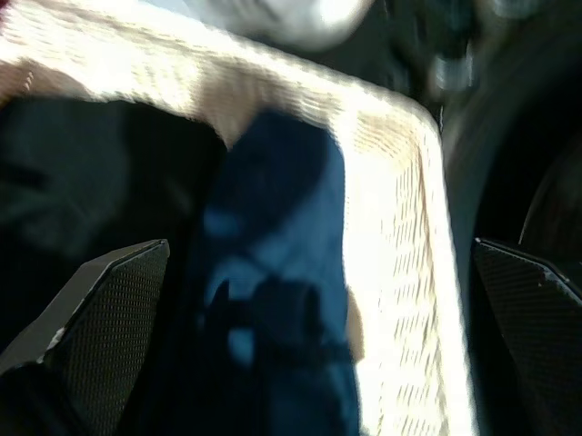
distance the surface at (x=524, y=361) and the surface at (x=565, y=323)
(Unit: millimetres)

18 mm.

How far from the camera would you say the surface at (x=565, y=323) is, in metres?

0.070 m.

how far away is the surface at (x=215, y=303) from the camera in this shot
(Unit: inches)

9.5 in.

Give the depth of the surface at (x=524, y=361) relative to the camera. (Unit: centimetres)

8.3 cm.

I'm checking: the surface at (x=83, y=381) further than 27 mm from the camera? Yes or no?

Yes.

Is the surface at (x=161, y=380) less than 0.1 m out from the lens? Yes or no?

No.

